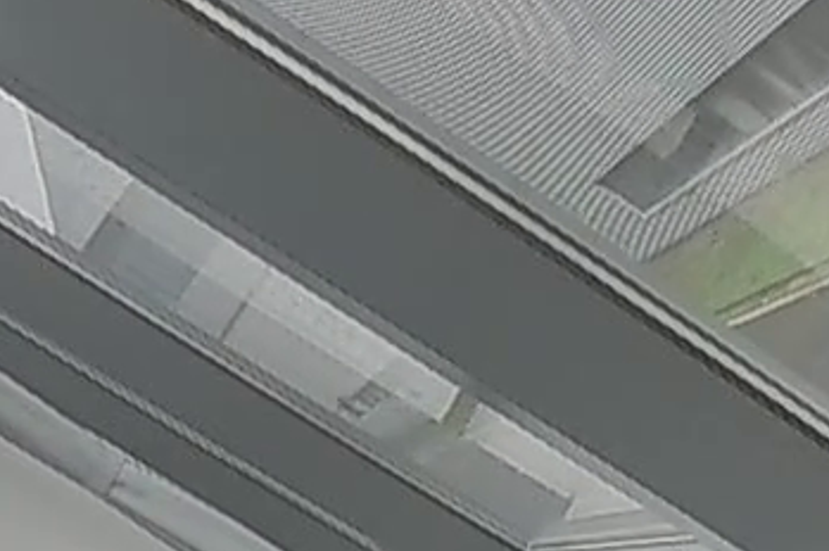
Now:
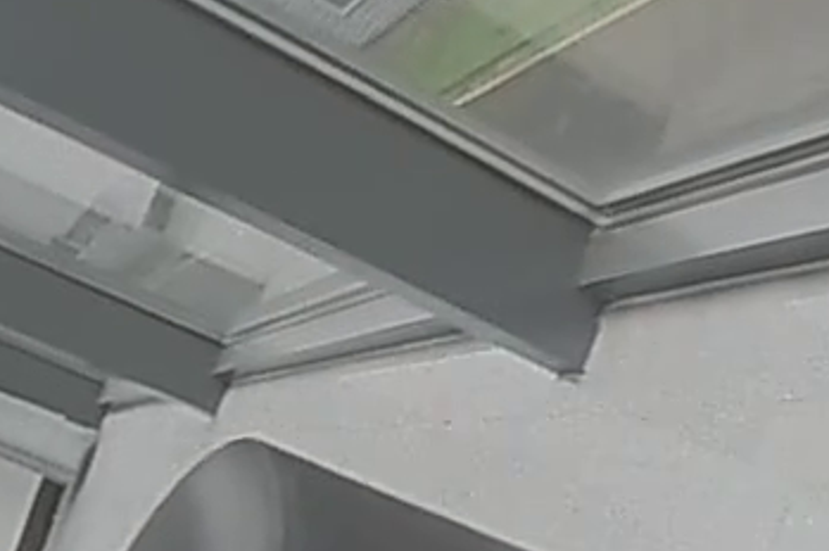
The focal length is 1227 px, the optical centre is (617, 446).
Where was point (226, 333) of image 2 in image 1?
[527, 543]
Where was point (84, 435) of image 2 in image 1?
out of view
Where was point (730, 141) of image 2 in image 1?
out of view
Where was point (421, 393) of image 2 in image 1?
out of view
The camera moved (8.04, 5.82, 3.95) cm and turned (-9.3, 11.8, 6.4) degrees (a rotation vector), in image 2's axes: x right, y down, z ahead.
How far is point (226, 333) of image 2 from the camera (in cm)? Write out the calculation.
Same point in image 1: (527, 543)
Lens distortion: too large to triangulate
Depth ~ 245.9 cm
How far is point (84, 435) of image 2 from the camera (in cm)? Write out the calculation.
Same point in image 1: out of view, so can't triangulate
Depth ~ 345.8 cm
